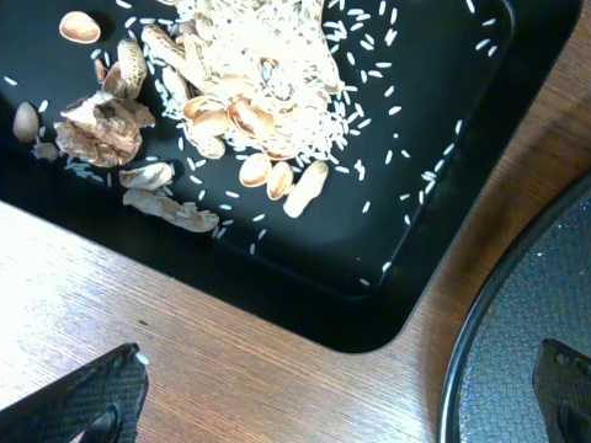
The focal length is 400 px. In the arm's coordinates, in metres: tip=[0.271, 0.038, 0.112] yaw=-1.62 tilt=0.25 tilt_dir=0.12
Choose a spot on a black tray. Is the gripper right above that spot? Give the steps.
Black tray: at (467, 85)
Spot straight below the gripper: (351, 240)
Error right in the image ≈ 0.055 m
Error up in the image ≈ 0.078 m
Image right, in the arm's axes = (cos(yaw), sin(yaw)) = (cos(-1.62), sin(-1.62)) = (-0.049, -0.999)
Image up, in the arm's axes = (-sin(yaw), cos(yaw)) = (0.999, -0.049)
Move = error right × image right + error up × image up = 0.055 × (-0.049, -0.999) + 0.078 × (0.999, -0.049) = (0.075, -0.059) m
New position = tip + move = (0.271, 0.038) + (0.075, -0.059) = (0.346, -0.021) m
Length of the move = √(0.075² + (-0.059)²) = 0.095 m
Lined up (within 0.02 m)? 0.095 ≥ 0.02, so no
